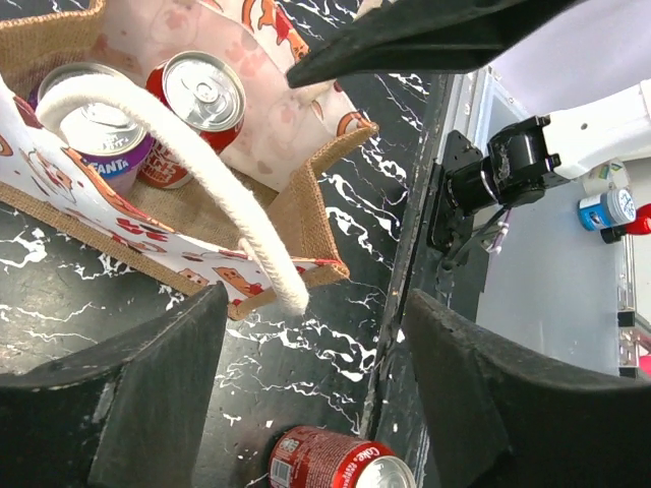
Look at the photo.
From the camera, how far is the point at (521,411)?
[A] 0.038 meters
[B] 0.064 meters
B
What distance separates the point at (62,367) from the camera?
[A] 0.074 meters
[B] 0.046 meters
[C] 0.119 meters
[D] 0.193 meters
A
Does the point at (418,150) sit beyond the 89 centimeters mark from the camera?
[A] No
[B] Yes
A
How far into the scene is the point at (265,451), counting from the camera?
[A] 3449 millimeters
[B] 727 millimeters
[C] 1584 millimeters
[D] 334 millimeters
D
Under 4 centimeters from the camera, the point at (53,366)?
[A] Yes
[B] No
B
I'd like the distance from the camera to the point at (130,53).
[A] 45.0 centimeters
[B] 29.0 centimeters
B
